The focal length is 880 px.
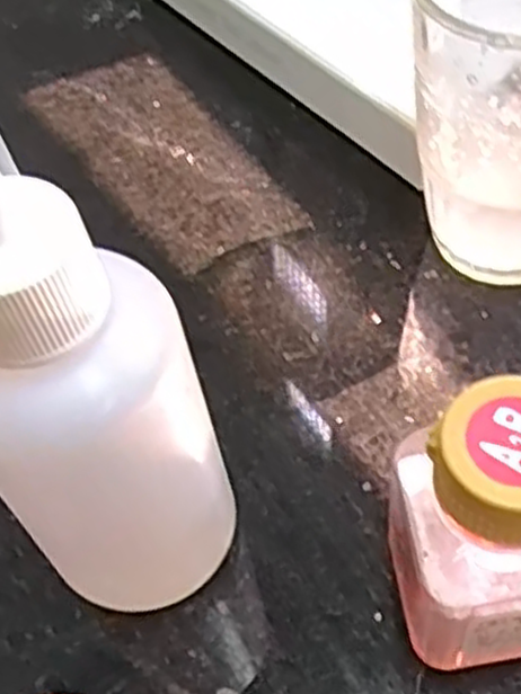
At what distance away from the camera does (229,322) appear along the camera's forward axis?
0.275 metres

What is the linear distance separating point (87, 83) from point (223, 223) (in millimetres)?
97

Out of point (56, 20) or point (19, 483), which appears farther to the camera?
point (56, 20)

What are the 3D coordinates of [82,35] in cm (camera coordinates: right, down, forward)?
(-7.5, -13.2, 38.2)

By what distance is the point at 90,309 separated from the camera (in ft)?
0.492

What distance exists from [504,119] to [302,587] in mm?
126

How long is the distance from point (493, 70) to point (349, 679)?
147 millimetres

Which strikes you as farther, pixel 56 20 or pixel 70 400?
pixel 56 20

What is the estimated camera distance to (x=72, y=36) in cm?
38.2

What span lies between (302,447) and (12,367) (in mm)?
111

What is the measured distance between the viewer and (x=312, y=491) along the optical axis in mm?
238

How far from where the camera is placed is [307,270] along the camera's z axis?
0.283 m

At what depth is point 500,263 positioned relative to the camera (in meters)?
0.259

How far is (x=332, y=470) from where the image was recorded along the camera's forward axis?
0.241m

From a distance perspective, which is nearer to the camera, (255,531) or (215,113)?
(255,531)

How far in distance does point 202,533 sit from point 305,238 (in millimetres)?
121

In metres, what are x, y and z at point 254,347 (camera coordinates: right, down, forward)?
(-0.002, 0.000, 0.268)

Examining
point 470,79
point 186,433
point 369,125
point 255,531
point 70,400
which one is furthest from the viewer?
point 369,125

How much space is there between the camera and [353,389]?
0.256m

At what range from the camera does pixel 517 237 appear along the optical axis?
0.247 m

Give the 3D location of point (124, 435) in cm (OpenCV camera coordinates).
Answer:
(-2.5, 1.6, 16.5)

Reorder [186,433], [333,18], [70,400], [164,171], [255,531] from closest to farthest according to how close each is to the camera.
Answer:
[70,400] < [186,433] < [255,531] < [164,171] < [333,18]
